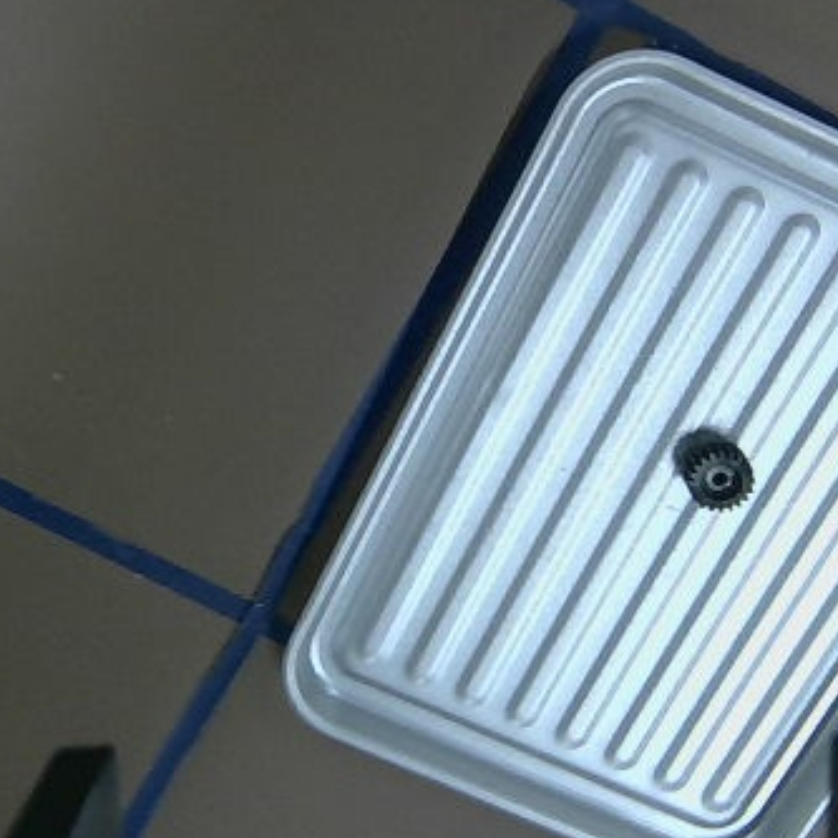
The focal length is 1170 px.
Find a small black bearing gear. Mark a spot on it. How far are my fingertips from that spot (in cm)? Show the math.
Where the fingertips would meet: pixel (466, 768), depth ≈ 16.0 cm
Small black bearing gear: pixel (718, 474), depth ≈ 39.4 cm
Ahead = object depth - fingertip depth = 39.4 - 16.0 = 23.4 cm
Right of the fingertips ≈ 10.2 cm
Down from the fingertips ≈ -1.5 cm
Total distance = √(ahead² + right² + down²) = √(23.4² + 10.2² + (-1.5)²) = 25.6 cm
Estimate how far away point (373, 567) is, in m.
0.411
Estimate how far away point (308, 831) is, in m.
0.445
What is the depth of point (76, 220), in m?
0.385
